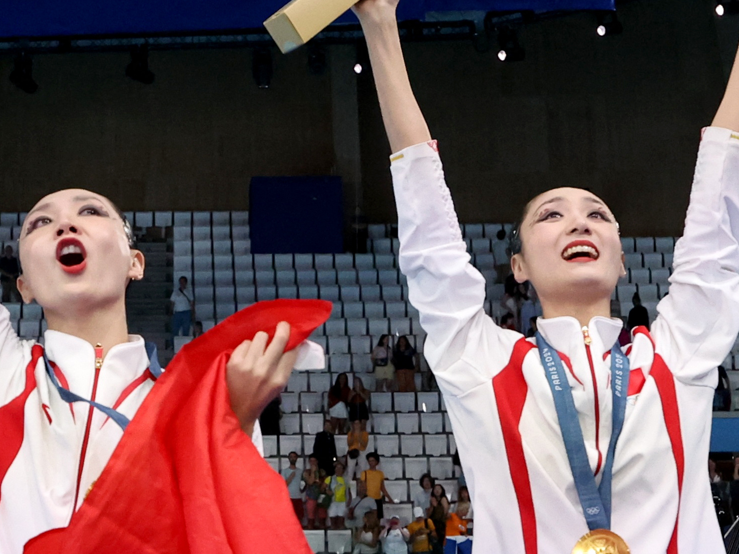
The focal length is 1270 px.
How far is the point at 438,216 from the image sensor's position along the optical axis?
294 centimetres

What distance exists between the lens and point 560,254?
313cm

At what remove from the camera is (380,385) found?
17.3 metres

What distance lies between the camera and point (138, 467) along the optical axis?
7.84ft

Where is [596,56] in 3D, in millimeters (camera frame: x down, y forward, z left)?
(-4057, 23455, -4172)

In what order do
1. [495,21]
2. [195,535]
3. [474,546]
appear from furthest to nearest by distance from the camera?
[495,21] → [474,546] → [195,535]

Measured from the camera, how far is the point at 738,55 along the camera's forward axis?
333cm

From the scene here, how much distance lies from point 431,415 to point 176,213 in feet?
25.1

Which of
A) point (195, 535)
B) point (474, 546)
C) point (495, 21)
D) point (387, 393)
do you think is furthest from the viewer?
point (495, 21)

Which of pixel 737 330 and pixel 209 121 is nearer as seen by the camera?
pixel 737 330

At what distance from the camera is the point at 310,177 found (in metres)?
21.1

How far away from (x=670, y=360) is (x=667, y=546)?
447mm

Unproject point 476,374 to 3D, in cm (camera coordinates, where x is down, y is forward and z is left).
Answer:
(22, 296, -25)

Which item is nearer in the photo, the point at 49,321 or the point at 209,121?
the point at 49,321

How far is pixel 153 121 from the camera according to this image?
23.4m

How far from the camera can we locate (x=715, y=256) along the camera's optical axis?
3.05m

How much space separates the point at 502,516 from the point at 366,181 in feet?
67.4

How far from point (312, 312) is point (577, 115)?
21400 mm

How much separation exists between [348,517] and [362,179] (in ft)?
37.2

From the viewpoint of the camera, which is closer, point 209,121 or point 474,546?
point 474,546

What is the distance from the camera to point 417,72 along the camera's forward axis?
77.7 feet

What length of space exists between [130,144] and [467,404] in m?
21.0

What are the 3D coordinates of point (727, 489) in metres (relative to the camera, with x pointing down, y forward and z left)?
(1.48, 8.96, -2.48)
